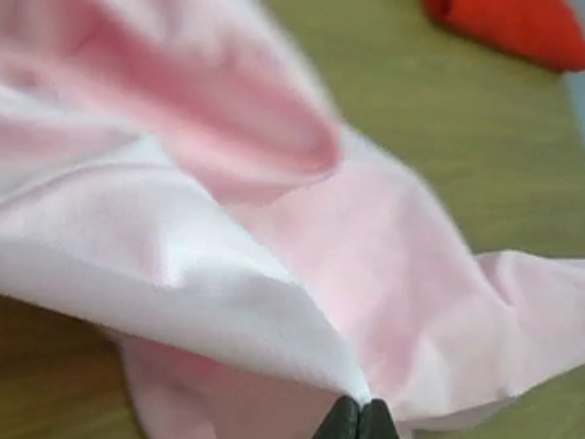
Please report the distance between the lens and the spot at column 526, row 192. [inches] About 26.2in from the camera.
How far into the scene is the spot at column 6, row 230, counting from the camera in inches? It's 8.7in away.
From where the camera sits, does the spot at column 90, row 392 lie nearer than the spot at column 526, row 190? Yes
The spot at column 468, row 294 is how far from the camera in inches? 14.1in.
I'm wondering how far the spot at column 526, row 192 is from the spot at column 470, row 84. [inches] About 4.1in apart.
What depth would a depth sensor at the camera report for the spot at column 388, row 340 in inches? Depth: 13.8in.
